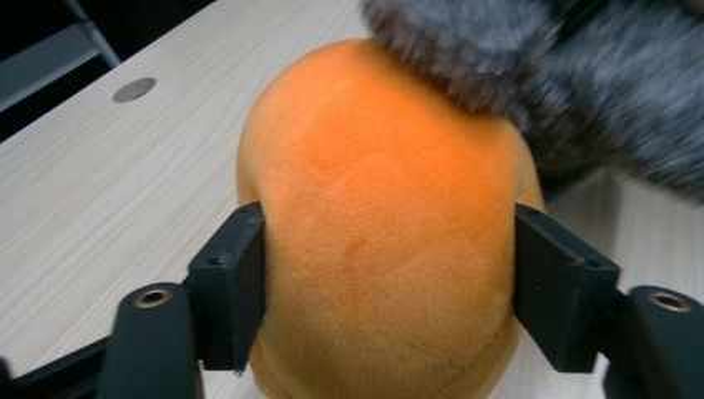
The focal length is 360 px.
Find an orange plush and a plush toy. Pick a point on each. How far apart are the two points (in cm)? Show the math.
Orange plush: pixel (387, 177), depth ≈ 8.1 cm
Plush toy: pixel (583, 67), depth ≈ 10.6 cm
Gap in the image plane ≈ 7.0 cm
Depth gap = 10.6 − 8.1 = 2.5 cm
Total distance = √(gap in the image plane² + depth gap²) = √(7.0² + 2.5²) = 7.4 cm
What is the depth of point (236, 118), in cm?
32.4
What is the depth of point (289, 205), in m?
0.083
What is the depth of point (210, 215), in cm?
25.0
